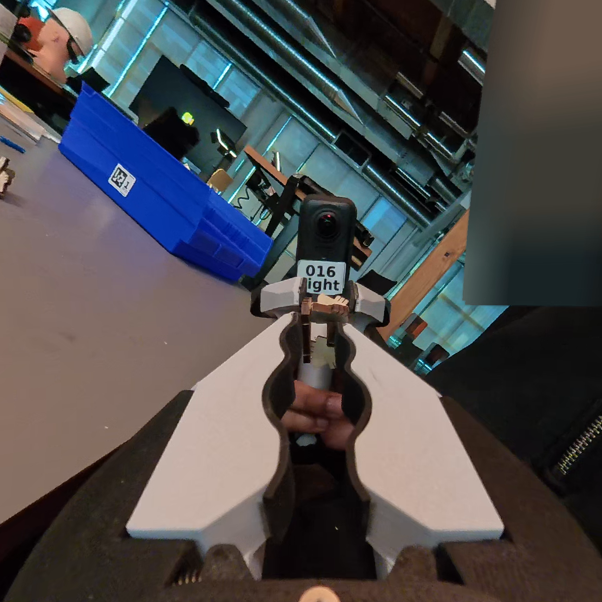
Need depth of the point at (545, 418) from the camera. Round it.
20 centimetres
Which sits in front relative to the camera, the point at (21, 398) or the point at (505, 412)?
the point at (21, 398)
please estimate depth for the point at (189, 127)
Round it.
261 centimetres
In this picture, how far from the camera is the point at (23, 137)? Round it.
53 centimetres
